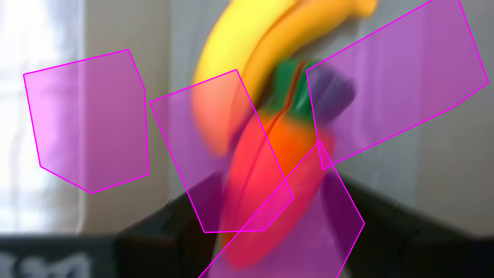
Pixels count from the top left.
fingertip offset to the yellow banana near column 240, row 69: left 0.014 m, then up 0.048 m, then forward 0.002 m
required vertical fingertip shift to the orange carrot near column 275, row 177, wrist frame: up 0.013 m
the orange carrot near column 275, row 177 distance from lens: 0.087 m
